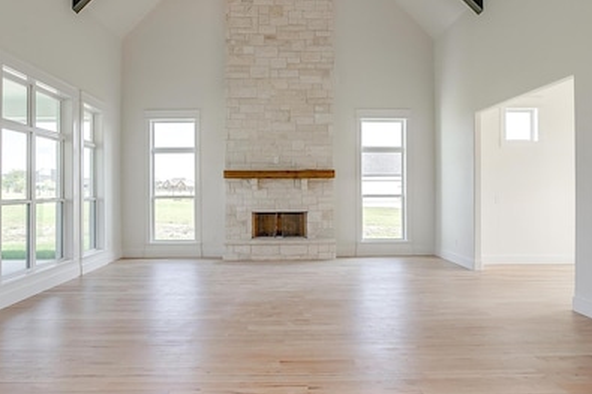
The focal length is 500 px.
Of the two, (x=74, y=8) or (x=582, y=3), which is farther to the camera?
(x=74, y=8)

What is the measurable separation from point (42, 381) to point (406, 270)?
479 cm

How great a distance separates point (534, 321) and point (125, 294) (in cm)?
384

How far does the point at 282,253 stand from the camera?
765 centimetres

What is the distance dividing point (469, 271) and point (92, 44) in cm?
585

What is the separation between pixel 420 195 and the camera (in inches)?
320

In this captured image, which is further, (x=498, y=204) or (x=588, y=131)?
(x=498, y=204)

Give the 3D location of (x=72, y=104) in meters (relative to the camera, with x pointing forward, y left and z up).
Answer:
(6.08, 2.76, 1.15)

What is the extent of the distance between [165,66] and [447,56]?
172 inches

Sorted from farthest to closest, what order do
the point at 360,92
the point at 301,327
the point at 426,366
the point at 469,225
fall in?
the point at 360,92 → the point at 469,225 → the point at 301,327 → the point at 426,366

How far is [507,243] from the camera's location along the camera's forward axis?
708cm

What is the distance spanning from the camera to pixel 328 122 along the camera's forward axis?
25.9 feet

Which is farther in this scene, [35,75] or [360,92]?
[360,92]

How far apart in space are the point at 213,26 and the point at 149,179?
2658 mm

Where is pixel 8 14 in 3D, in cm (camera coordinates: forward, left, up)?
(460, 270, 172)

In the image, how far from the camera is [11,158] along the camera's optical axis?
4863 mm

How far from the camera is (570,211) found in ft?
23.3

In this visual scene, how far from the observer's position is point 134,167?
789cm

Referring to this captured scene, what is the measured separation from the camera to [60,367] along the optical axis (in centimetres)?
301

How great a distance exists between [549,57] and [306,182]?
3914 mm

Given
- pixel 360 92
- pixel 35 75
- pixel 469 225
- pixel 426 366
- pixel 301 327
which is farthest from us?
pixel 360 92

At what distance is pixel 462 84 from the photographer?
6964 mm

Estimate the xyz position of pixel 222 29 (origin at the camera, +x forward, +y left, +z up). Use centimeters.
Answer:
(792, 118, 270)
